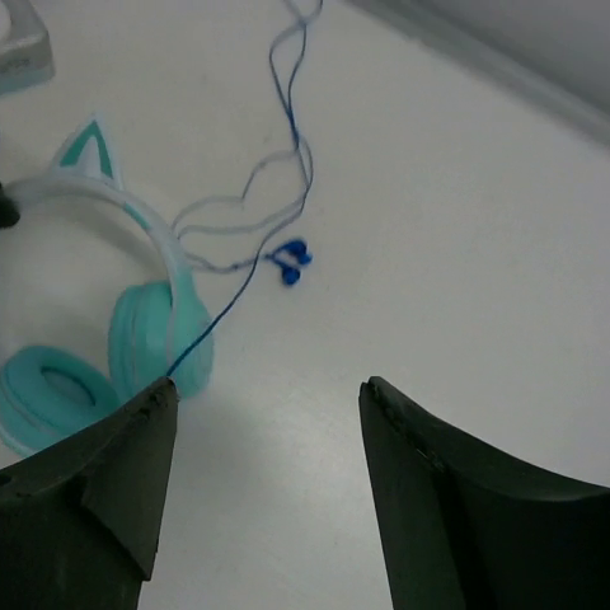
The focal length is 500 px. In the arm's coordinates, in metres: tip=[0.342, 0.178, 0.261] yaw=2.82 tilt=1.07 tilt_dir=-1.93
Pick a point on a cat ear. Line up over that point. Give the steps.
Cat ear: pixel (85, 153)
Spot straight below the gripper: (249, 412)
Error right in the picture ≈ -0.107 m
Error up in the picture ≈ 0.160 m
Picture right, in the arm's axes = (cos(yaw), sin(yaw)) = (cos(2.82), sin(2.82)) = (-0.949, 0.316)
Picture up, in the arm's axes = (-sin(yaw), cos(yaw)) = (-0.316, -0.949)
Move = error right × picture right + error up × picture up = -0.107 × (-0.949, 0.316) + 0.160 × (-0.316, -0.949) = (0.051, -0.186) m
New position = tip + move = (0.342, 0.178) + (0.051, -0.186) = (0.393, -0.008) m
Distance to move = √(0.051² + (-0.186)²) = 0.193 m
Lined up already (within 0.02 m)? 0.193 ≥ 0.02, so no
